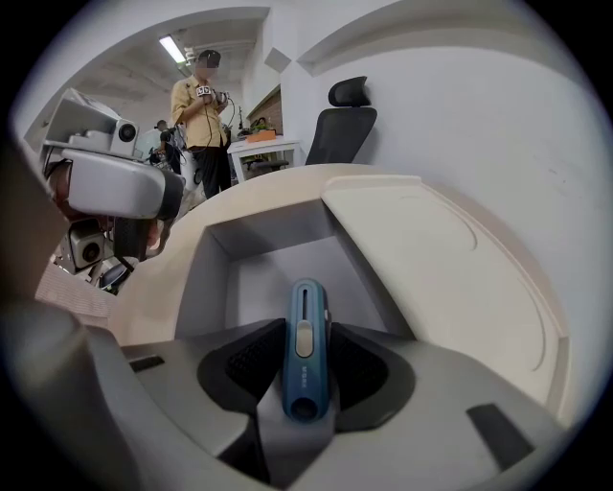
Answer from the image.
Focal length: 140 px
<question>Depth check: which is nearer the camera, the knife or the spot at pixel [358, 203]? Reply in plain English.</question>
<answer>Looks like the knife.</answer>
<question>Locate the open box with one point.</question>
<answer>[207, 279]</answer>
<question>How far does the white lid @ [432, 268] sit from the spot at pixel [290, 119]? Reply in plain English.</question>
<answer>Best guess: 161.7 centimetres.</answer>
